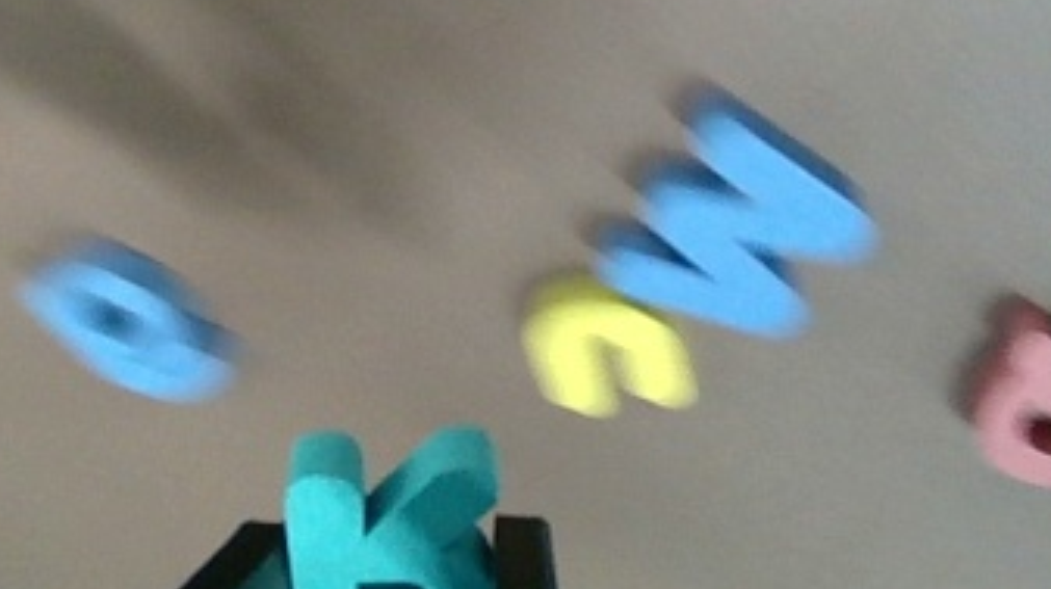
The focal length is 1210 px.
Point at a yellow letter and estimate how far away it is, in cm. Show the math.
Location: (578, 319)
Endpoints: (527, 352), (679, 333)
Apparent size = sqrt((679 - 527)^2 + (352 - 333)^2) = 153 px
Real size: about 2.7 cm
Distance from the camera = focal length * real size / apparent size = 1210 * 2.7 / 153 = 21.4 cm
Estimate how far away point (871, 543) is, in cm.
24.2
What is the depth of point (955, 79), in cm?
18.0
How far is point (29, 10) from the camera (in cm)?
19.5
